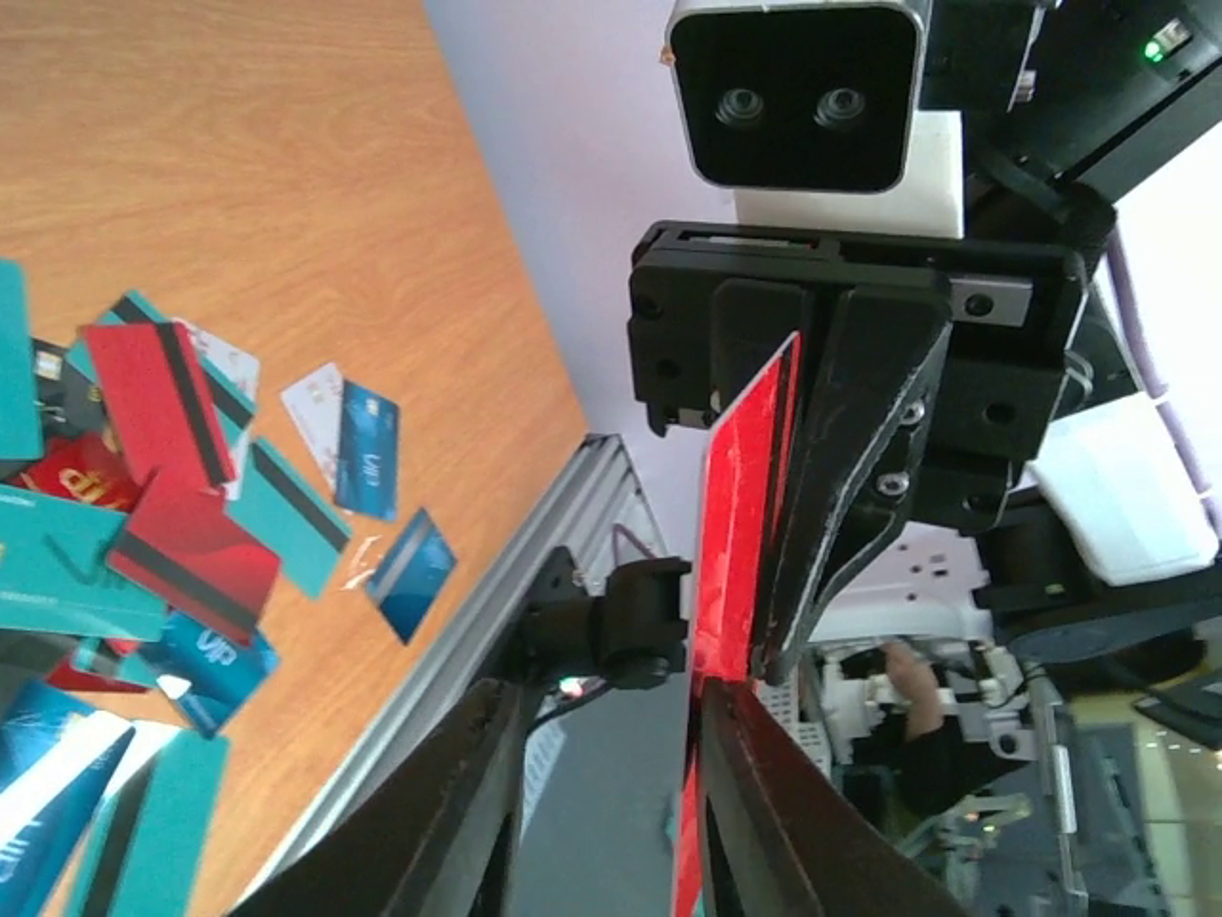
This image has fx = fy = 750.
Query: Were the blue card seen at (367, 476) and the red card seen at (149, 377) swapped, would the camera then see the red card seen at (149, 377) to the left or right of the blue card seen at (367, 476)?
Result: right
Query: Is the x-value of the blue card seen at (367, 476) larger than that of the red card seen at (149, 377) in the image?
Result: yes
